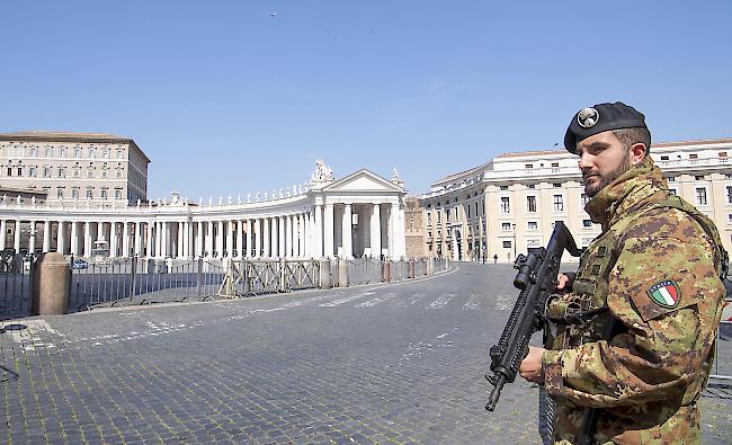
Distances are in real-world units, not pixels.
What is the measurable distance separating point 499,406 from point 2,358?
7.47 metres

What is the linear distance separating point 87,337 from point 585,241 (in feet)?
213

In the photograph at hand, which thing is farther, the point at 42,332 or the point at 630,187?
the point at 42,332

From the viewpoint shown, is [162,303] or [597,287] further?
[162,303]

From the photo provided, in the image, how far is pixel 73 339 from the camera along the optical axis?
955 cm

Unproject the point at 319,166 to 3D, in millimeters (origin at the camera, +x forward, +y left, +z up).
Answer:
(67562, 6382, 7689)

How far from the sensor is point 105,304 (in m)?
15.5

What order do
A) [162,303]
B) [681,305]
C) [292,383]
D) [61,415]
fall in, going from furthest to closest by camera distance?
1. [162,303]
2. [292,383]
3. [61,415]
4. [681,305]

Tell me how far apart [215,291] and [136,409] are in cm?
1564

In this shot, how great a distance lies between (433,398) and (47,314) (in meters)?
11.6

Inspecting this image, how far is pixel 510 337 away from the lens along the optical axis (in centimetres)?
200

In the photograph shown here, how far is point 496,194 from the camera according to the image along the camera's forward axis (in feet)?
223

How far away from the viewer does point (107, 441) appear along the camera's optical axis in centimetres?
443

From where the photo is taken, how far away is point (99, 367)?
7.19 m

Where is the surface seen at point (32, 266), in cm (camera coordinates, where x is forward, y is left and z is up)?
(1412, 953, -125)

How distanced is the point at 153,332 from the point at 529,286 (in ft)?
33.3

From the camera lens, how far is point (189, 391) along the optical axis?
6.00m

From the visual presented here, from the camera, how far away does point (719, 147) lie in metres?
66.9

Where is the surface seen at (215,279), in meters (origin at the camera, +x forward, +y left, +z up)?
(23.73, 7.21, -2.76)

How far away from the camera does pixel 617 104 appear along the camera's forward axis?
202 cm

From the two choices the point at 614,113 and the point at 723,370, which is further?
the point at 723,370

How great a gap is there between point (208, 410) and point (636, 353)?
15.6 ft

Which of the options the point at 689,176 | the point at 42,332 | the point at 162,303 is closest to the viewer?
the point at 42,332
